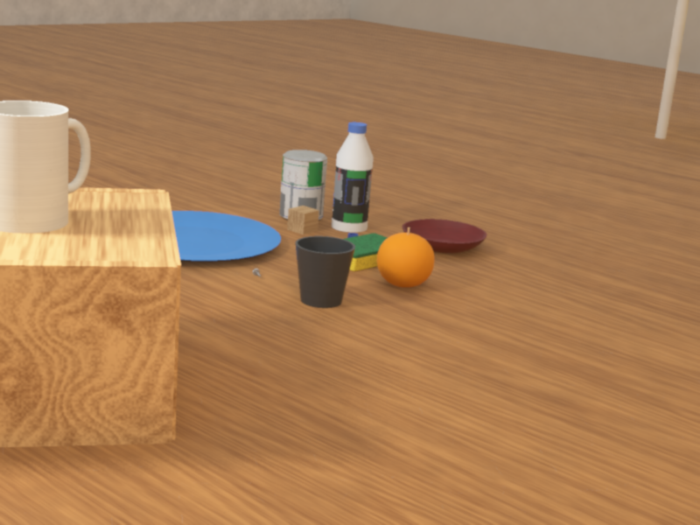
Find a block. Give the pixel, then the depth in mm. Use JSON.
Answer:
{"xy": [303, 220], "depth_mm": 1737}

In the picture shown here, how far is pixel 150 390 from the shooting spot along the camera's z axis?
101.3 cm

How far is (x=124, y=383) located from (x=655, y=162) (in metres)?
1.839

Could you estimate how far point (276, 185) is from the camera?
6.715 feet

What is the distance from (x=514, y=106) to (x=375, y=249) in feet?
5.642

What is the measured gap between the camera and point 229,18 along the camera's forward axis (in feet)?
16.299

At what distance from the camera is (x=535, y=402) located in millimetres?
1191

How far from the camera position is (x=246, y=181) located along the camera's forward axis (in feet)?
6.741

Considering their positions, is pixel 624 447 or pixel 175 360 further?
pixel 624 447

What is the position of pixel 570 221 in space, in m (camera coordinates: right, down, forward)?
(0.399, -0.073, 1.957)

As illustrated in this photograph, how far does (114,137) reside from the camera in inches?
92.04

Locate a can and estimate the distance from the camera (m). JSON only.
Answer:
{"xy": [303, 181], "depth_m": 1.783}

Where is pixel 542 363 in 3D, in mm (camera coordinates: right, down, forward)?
(231, 121, 1300)

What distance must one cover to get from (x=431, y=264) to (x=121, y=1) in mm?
3352

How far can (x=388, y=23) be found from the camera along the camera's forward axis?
5.417 m

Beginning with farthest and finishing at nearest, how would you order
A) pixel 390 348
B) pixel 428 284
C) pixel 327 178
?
1. pixel 327 178
2. pixel 428 284
3. pixel 390 348

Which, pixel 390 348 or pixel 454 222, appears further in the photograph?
pixel 454 222

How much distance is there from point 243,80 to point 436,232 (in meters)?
1.631

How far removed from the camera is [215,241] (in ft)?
5.427
